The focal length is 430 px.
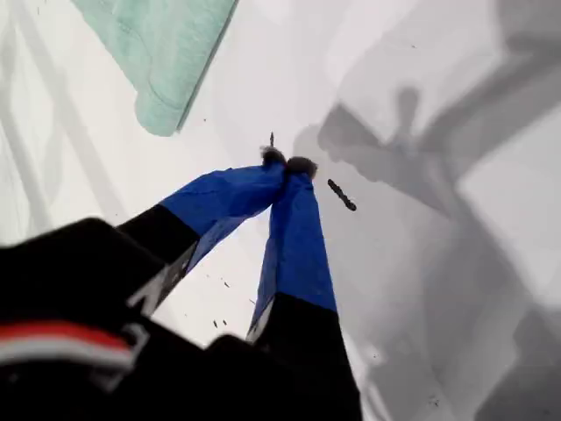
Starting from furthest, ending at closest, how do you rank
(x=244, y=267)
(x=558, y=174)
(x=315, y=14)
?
(x=244, y=267), (x=315, y=14), (x=558, y=174)

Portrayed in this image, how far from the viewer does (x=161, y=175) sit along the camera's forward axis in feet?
0.96

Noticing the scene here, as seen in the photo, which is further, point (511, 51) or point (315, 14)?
point (315, 14)

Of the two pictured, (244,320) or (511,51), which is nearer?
(511,51)

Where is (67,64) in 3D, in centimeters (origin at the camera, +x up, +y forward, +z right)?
(12.1, 35.8, -17.3)

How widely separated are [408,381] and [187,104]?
0.19 m

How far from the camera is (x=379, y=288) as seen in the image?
0.19 metres

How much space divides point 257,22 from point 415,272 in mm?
138

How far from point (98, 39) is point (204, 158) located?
14.1 cm

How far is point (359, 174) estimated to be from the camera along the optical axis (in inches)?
7.34

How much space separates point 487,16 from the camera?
0.14 metres

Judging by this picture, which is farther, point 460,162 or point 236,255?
point 236,255

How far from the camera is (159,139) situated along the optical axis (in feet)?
0.94

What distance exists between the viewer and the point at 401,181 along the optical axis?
17.4 cm

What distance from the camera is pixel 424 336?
181 millimetres

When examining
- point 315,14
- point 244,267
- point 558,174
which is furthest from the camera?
point 244,267

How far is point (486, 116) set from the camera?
14.9 centimetres

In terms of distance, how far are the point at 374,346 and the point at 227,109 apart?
143mm

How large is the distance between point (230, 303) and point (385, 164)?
0.14m

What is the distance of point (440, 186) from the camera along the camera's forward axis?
0.538ft

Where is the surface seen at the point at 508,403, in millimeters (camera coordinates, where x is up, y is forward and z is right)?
(-72, 162, 86)

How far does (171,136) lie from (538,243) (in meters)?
0.21

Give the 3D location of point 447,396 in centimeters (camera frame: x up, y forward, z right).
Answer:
(-7.7, 17.8, 7.0)
